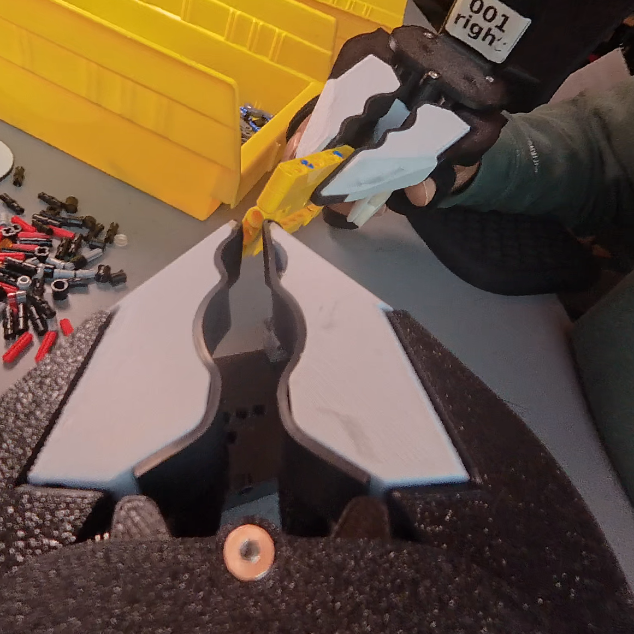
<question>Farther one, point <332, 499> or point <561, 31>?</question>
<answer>Point <561, 31></answer>
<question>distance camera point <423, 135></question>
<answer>About 20.4 cm</answer>
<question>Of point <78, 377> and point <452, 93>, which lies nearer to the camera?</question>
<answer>Point <78, 377></answer>
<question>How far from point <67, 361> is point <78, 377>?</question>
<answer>About 0.5 cm</answer>
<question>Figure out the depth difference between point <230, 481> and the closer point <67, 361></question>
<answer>About 8.8 cm</answer>
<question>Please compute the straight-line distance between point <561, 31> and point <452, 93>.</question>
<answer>About 113.6 cm</answer>
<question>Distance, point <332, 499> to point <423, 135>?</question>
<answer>About 17.7 cm</answer>
